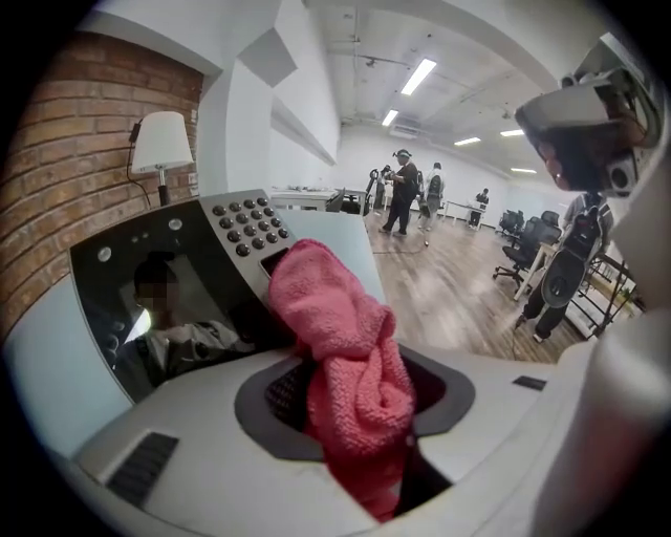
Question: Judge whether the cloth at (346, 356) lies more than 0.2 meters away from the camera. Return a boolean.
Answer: False

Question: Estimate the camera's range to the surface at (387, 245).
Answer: Approx. 2.38 meters

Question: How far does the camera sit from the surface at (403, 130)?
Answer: Approx. 3.91 meters

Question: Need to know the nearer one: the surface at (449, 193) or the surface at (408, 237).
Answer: The surface at (408, 237)

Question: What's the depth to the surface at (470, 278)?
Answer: Approx. 1.72 meters

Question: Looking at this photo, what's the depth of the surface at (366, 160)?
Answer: Approx. 4.46 meters

